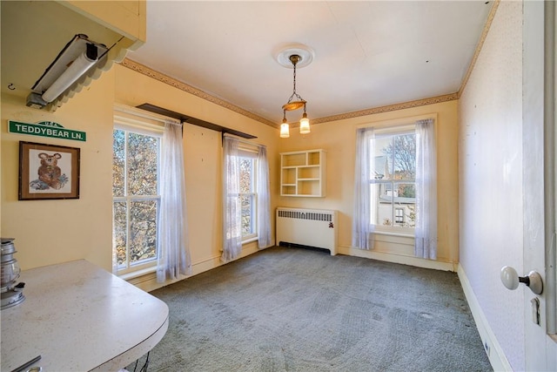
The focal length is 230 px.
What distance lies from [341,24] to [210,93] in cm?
216

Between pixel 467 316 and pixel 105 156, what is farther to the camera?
pixel 467 316

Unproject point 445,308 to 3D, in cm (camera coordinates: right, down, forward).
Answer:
(175, 129, 242)

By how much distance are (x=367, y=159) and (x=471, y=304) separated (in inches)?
95.6

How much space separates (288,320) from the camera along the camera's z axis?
7.24 ft

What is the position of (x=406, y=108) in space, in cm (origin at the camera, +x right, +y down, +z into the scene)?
(212, -129, 384)

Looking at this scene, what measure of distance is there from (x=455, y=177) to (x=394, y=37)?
240 centimetres

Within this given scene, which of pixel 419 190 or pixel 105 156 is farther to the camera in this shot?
pixel 419 190

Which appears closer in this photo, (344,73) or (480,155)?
(480,155)

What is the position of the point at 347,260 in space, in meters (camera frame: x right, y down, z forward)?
(1.21, 1.29, 4.04)

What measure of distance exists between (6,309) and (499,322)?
270 cm

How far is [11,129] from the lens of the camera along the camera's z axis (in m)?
1.35

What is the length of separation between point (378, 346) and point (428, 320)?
0.74 meters

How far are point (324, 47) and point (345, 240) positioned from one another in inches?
130

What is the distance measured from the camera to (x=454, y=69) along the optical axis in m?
2.77

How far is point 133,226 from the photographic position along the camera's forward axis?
272cm

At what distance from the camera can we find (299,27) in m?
2.04

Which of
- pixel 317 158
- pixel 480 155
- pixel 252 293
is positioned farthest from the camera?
pixel 317 158

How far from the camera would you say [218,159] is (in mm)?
3656

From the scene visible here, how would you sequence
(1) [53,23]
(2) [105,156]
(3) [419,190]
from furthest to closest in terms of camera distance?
(3) [419,190]
(2) [105,156]
(1) [53,23]

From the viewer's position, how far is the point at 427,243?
3.53m

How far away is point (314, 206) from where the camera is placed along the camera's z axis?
4.77 metres

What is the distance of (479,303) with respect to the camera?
6.93ft
